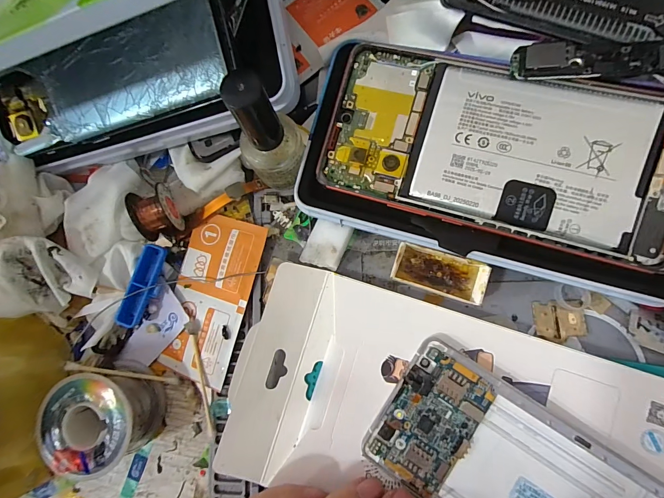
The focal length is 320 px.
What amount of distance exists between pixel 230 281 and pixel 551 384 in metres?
0.18

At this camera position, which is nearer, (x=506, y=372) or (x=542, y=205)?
(x=542, y=205)

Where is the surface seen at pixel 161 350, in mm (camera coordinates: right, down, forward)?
(-107, 64, 199)

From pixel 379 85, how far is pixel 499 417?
17.6cm

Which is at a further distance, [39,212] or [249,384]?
[39,212]

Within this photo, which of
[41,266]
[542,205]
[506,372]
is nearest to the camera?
[542,205]

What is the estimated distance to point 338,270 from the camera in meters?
0.19

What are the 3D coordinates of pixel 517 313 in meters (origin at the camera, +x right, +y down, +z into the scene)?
(0.103, 0.035, 0.176)

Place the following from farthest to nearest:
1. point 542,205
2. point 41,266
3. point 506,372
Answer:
point 41,266 > point 506,372 > point 542,205

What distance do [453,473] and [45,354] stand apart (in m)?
0.25

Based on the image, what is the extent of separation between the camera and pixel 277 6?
0.16 meters

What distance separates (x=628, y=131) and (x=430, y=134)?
0.08 m

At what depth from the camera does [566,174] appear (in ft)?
0.47

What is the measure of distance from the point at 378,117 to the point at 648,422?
7.79 inches

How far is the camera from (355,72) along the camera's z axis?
0.535 feet

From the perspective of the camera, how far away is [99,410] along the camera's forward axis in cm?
17.2

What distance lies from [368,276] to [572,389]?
11.7 centimetres

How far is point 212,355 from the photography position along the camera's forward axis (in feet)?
0.62

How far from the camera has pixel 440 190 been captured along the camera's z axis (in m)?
0.15

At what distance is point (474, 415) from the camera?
0.16 meters

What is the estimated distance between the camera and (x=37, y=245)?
0.601 feet

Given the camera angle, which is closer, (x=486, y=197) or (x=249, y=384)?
(x=486, y=197)

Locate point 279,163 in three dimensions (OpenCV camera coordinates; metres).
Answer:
(-0.027, -0.045, 0.165)
